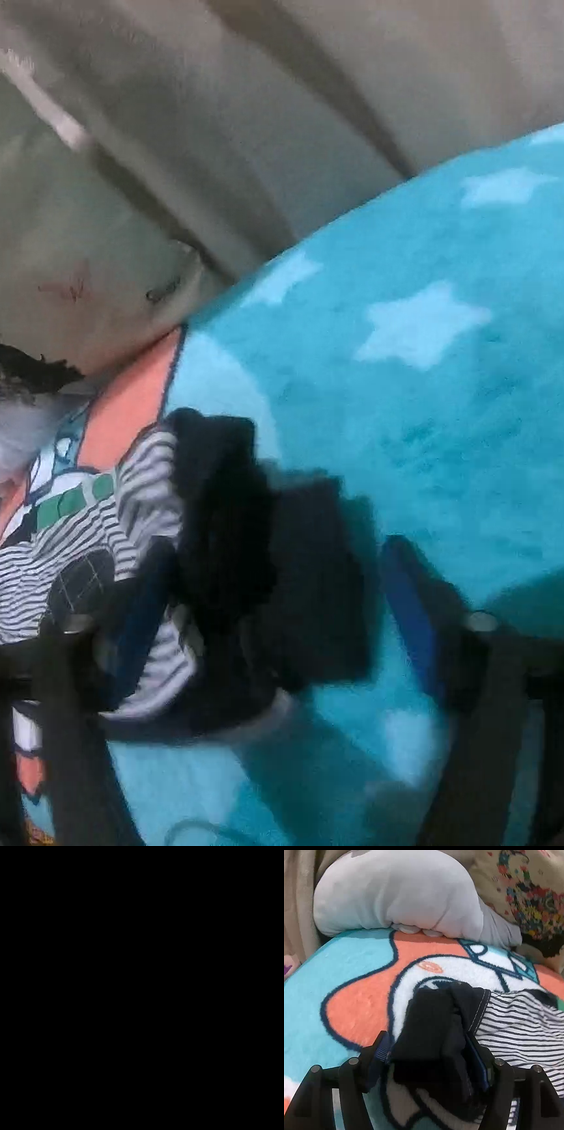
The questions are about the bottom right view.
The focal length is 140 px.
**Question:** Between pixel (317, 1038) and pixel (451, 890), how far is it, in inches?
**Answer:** Approx. 10.6in.

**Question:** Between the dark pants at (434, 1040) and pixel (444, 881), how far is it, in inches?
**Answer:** Approx. 9.0in.

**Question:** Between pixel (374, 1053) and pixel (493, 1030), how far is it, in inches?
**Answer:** Approx. 4.5in.

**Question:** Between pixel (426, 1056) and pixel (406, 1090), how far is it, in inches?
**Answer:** Approx. 1.3in.

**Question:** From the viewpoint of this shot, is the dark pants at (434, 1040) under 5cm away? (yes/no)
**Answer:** No.

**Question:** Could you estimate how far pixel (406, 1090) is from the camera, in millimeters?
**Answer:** Approx. 84mm.

